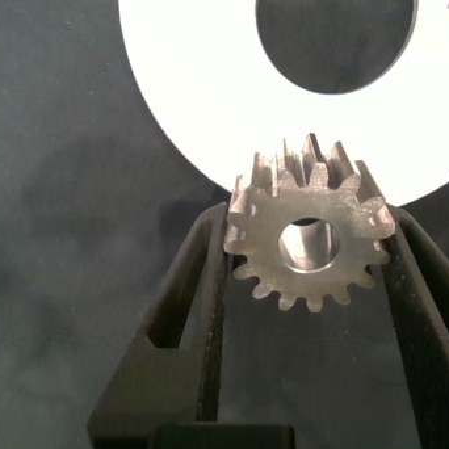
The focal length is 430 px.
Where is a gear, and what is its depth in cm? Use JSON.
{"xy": [298, 261], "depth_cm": 10.7}
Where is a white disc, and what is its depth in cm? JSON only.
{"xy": [423, 120], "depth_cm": 14.2}
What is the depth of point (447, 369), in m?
0.073
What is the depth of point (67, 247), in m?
0.178
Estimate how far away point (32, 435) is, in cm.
22.1
